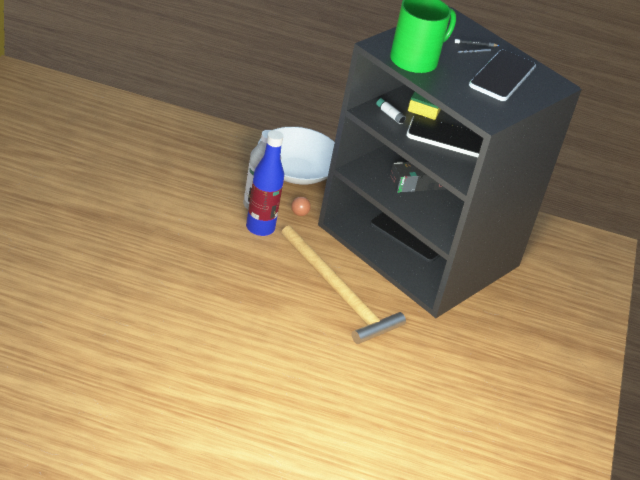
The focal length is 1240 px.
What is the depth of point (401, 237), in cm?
253.5
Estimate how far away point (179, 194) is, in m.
2.561
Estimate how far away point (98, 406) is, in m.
2.106
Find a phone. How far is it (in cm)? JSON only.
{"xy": [502, 75], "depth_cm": 225.2}
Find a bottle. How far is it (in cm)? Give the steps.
Pixel: (266, 188)
Edges: (253, 180), (282, 185)
Span in the image = √((282 − 253)² + (185 − 180)²) = 29 px
True span ≈ 5.7 cm
Distance from the camera = focal length × true span ÷ span in the image = 1240 × 5.7 ÷ 29 = 243.7 cm
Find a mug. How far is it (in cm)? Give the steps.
Pixel: (421, 34)
Edges: (396, 29), (445, 40)
Span in the image = √((445 − 396)² + (40 − 29)²) = 50 px
True span ≈ 8.9 cm
Distance from the camera = focal length × true span ÷ span in the image = 1240 × 8.9 ÷ 50 = 220.7 cm
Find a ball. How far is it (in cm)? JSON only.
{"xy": [300, 206], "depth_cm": 254.2}
